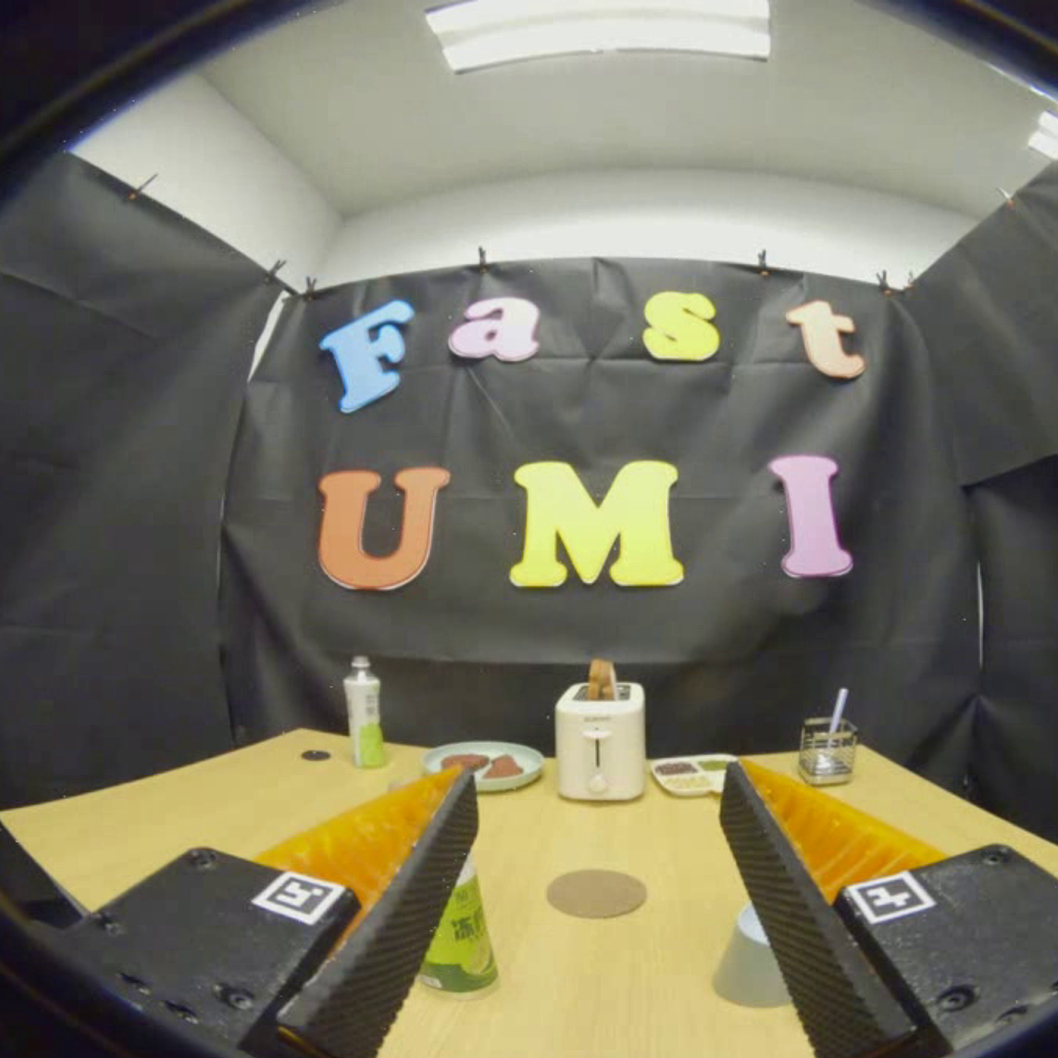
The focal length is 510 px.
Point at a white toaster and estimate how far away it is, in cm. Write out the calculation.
Location: (599, 738)
Edges: (555, 741), (644, 741)
Size in pixels = 644 − 555 = 89 px
Actual size ≈ 12.3 cm
Distance = focal length × actual size / size in pixels = 510 × 12.3 / 89 = 70.5 cm
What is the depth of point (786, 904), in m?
0.075
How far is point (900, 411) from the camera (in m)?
0.986
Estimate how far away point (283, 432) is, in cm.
103.6
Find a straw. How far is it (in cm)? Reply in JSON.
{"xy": [839, 707], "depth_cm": 70.7}
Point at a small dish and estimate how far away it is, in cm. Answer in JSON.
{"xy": [693, 772], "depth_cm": 72.0}
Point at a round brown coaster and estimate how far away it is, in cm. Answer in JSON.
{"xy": [596, 894], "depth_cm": 37.5}
